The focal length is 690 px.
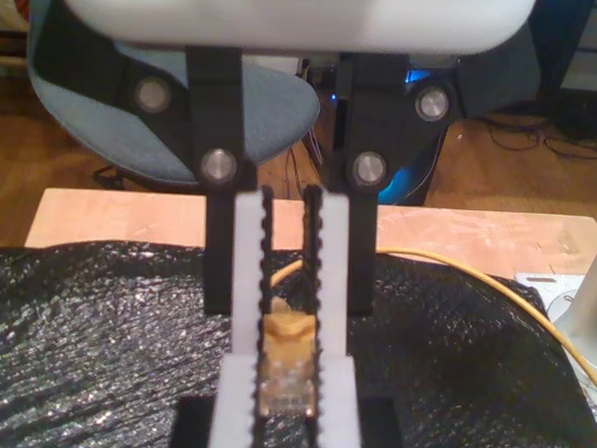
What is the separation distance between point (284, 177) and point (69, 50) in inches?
65.75

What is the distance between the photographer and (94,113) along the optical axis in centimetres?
118.0

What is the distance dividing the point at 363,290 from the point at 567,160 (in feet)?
6.671

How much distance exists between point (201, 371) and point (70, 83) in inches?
12.86

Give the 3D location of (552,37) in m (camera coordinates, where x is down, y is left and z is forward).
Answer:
(-0.519, -0.708, 1.930)

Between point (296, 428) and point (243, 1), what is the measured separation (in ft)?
1.142

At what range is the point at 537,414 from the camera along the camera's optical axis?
446 millimetres

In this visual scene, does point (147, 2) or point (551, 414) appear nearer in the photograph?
point (147, 2)

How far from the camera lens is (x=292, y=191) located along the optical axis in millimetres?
1750

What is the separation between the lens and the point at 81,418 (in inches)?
15.91

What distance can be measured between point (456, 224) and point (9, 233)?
1154 mm

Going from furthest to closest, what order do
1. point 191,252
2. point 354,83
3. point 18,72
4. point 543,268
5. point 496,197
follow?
point 18,72 > point 496,197 > point 543,268 > point 191,252 > point 354,83

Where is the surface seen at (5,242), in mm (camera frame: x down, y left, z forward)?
(40, 636, 1510)

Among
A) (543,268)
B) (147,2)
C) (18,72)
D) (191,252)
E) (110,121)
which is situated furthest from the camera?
(18,72)

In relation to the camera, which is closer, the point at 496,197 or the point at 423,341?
the point at 423,341

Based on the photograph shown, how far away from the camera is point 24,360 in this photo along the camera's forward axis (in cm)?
42.6

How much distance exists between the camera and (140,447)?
0.397 meters

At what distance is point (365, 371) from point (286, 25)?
1.207 feet

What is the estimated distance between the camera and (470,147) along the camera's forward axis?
2000 millimetres

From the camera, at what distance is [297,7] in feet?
0.343

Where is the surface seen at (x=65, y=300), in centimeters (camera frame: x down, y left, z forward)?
(5.0, 15.4, 45.9)

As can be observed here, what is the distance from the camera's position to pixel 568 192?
1.883m

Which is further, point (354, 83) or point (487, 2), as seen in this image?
point (354, 83)
